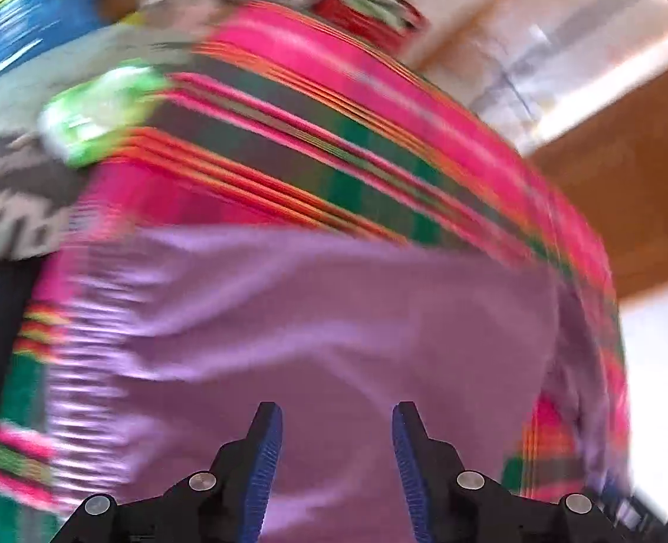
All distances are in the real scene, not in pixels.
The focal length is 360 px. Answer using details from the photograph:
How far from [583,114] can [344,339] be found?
6.028 ft

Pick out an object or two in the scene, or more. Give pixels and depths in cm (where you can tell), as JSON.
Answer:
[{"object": "pink plaid cloth", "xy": [342, 107], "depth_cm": 31.6}, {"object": "purple garment", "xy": [331, 325], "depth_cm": 21.0}, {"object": "blue bag", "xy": [0, 12]}, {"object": "green packet", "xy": [101, 112], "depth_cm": 27.5}]

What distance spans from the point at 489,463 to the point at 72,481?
10.30 inches

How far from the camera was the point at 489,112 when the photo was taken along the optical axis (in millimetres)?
1525

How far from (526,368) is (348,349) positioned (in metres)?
0.158

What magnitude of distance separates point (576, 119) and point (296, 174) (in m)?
1.767

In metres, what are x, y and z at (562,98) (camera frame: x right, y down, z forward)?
(1.054, -0.857, 1.335)

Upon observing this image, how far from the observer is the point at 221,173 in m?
0.224

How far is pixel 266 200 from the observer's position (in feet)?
0.766

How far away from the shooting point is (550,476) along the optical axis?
0.905 ft

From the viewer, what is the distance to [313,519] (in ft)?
0.528

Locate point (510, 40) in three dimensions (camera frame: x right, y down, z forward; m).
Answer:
(0.716, -0.999, 1.172)

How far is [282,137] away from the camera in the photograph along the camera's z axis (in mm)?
263

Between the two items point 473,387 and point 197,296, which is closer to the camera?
point 197,296

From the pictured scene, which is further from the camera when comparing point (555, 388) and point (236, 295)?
point (555, 388)

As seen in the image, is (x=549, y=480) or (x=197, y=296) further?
(x=549, y=480)

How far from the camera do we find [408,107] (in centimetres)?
37.6

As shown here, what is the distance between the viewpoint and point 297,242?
217 millimetres
